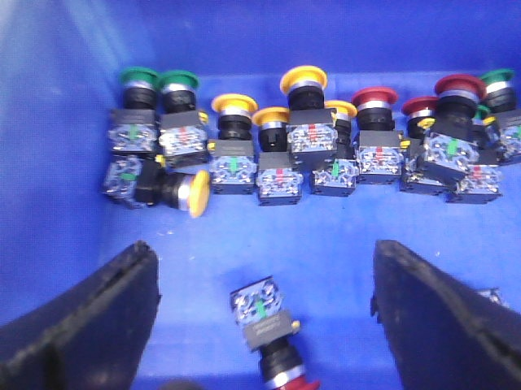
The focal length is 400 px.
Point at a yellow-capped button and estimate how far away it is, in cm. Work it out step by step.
Pixel: (308, 72)
Edge pixels: (280, 81), (326, 75)
Size in the image = √((326 − 280)² + (81 − 75)²) = 46 px
Physical size ≈ 3.7 cm
Depth = focal length × physical size ÷ size in the image = 400 × 3.7 ÷ 46 = 32.2 cm
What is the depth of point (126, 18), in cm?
30.6
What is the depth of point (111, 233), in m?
0.317
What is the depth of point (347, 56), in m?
0.354
